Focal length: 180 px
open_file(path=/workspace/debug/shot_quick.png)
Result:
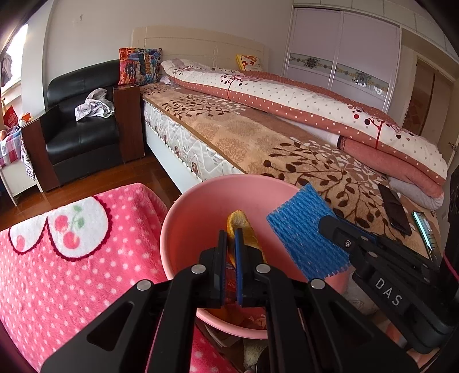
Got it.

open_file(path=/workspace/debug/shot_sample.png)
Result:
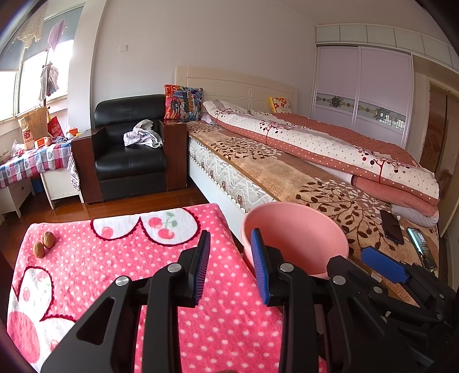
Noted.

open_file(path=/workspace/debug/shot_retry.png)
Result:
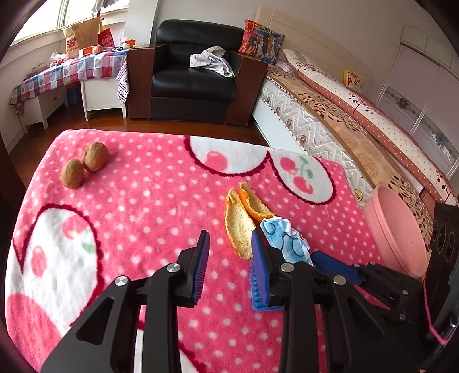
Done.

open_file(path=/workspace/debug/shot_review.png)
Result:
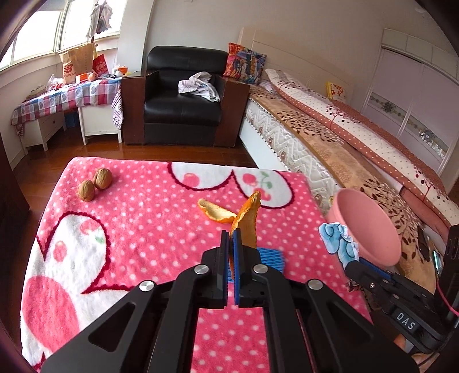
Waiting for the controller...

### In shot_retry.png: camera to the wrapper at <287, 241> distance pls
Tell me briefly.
Roughly 153 millimeters.

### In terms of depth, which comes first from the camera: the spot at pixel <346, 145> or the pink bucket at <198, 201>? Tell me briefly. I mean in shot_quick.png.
The pink bucket at <198, 201> is nearer the lens.

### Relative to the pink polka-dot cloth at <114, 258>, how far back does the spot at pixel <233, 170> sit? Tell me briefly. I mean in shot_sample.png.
550 millimeters, approximately.

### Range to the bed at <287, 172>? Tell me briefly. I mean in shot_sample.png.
635 millimeters from the camera.

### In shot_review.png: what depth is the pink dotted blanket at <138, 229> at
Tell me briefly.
Roughly 218 millimeters from the viewpoint.

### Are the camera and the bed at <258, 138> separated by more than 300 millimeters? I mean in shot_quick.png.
yes

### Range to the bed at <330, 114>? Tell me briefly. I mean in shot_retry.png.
606 millimeters or so.

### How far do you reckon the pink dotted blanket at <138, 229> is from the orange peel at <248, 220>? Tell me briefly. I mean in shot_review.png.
Estimated: 167 millimeters.

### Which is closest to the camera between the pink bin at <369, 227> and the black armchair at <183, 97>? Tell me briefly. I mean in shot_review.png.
The pink bin, I think.

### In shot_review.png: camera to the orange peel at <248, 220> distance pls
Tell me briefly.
Looks like 136 millimeters.

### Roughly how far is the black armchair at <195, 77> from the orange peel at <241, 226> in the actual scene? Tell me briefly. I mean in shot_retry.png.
That's roughly 1119 millimeters.

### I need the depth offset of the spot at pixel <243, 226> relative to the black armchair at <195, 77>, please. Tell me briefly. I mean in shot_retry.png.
-789 millimeters, approximately.

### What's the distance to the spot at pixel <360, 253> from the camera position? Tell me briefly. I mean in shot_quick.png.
Roughly 83 millimeters.

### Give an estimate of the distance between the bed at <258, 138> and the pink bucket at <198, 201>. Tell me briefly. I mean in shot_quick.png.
Around 280 millimeters.

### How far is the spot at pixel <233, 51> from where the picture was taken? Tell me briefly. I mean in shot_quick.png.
About 1639 millimeters from the camera.

